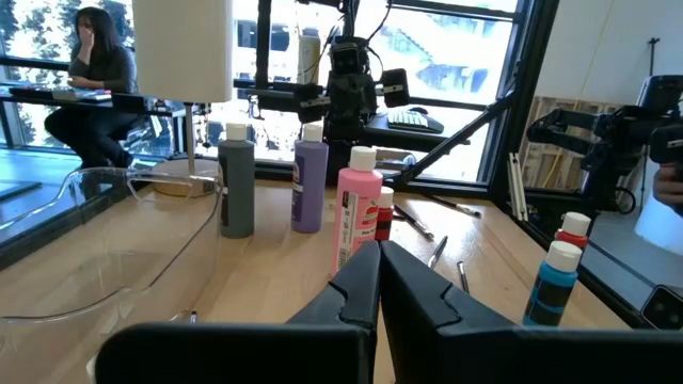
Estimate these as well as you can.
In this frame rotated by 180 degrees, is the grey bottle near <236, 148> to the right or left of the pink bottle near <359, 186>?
right
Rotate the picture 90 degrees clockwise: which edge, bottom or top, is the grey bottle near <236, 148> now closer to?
top
